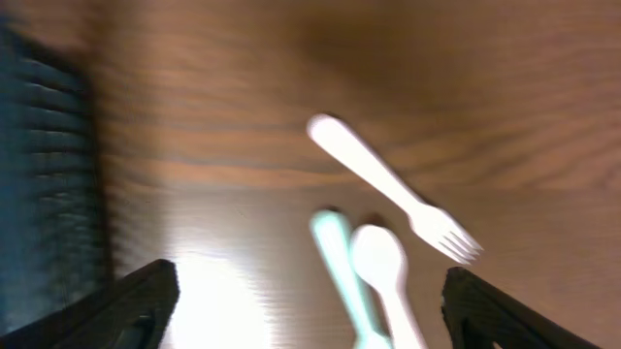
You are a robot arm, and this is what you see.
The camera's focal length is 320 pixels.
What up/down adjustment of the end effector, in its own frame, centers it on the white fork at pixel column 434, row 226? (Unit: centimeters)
7.4 cm down.
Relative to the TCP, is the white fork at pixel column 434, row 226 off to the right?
Yes.
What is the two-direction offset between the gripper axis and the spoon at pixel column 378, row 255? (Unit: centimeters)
5.6 cm right, 9.2 cm down.
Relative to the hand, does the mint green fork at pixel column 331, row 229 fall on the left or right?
Right.
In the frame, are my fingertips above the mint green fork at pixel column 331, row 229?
No.
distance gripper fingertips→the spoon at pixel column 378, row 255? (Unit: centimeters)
16.8 cm.
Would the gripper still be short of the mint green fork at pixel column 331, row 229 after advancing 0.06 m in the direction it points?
Yes.
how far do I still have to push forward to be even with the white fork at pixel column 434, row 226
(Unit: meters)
0.143 m.
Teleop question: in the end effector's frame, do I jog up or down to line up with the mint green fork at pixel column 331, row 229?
Down.
